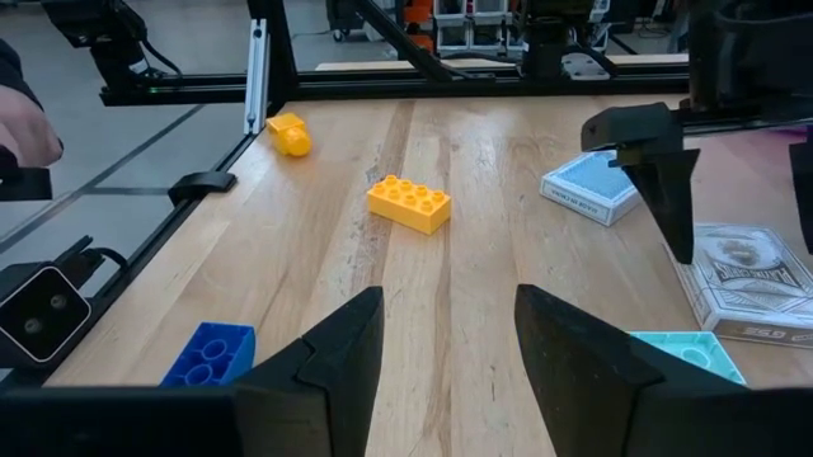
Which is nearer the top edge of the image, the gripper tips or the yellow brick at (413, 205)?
the yellow brick at (413, 205)
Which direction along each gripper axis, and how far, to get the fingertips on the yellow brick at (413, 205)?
left: 0.3in, down: 1.6in, forward: 8.4in
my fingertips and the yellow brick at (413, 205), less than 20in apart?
yes
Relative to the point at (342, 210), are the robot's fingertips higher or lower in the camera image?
lower
